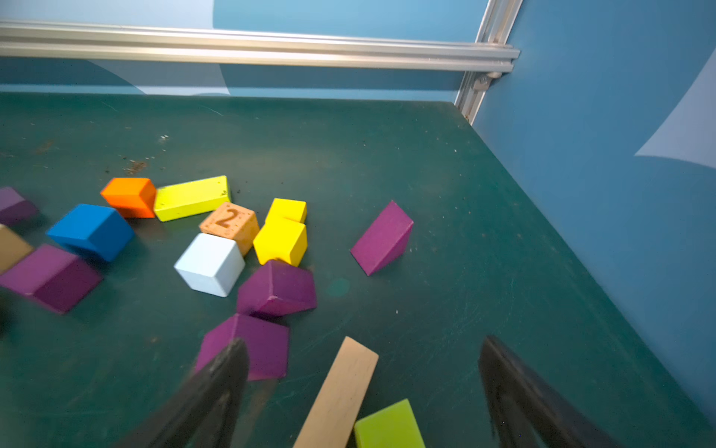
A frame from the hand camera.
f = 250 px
Ranking pixel x=354, y=399 and pixel x=220, y=43 by depth, the farther comes out as pixel x=220, y=43.
The distance between the lens and pixel x=442, y=157 is 36.1 cm.
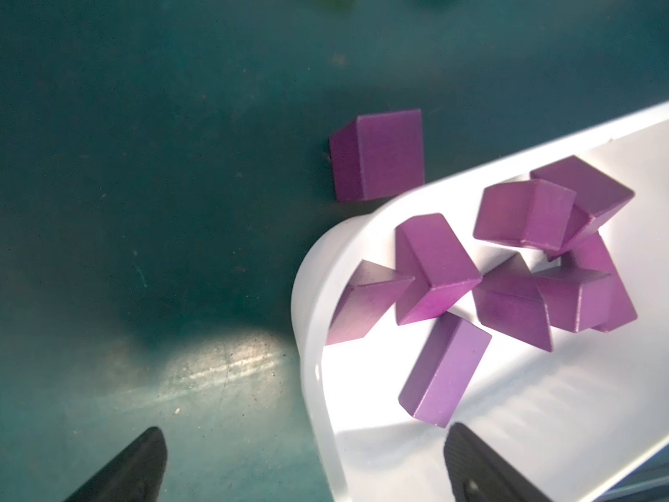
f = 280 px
Ranking pixel x=18, y=65 and pixel x=527, y=22 by depth, the farther comes out as pixel x=527, y=22.
The distance between the lens and pixel x=308, y=435 is 15.2 cm.
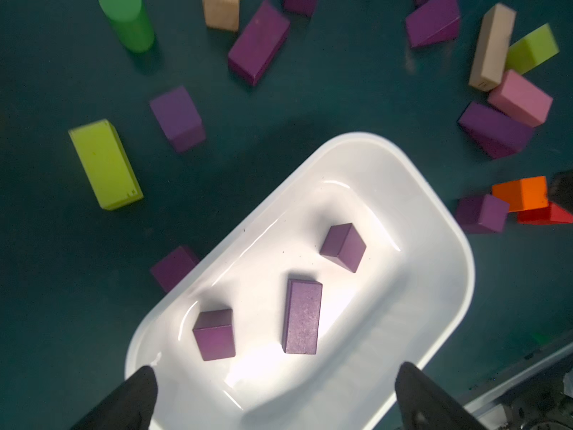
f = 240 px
Ranking pixel x=30, y=29 and pixel x=514, y=357 by depth, the farther comes out as pixel x=514, y=357.
The distance between the lens and pixel x=146, y=129 is 20.9 cm.
